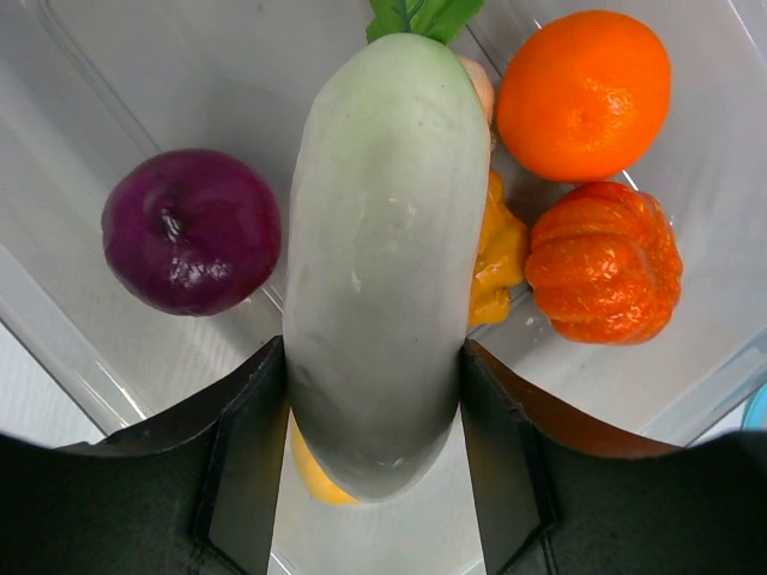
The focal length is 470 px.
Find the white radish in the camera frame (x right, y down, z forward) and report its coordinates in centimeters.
(-0.2, -1.3, 11.4)
